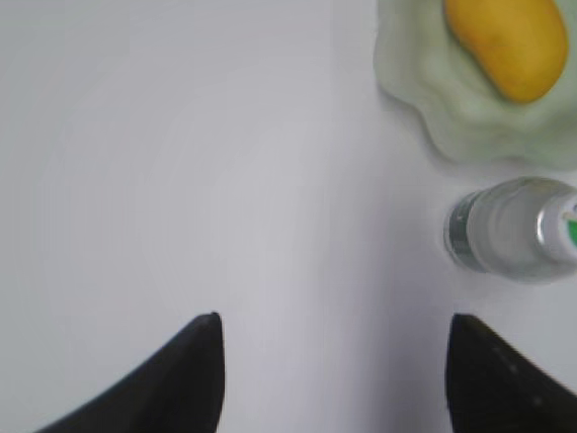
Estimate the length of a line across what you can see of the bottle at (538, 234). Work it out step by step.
Physical span ≈ 5.3 cm
Edge pixels: (538, 177), (538, 280)
Apparent span = 280 − 177 = 103 px
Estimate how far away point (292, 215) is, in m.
0.373
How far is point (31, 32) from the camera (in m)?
0.391
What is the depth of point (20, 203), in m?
0.383
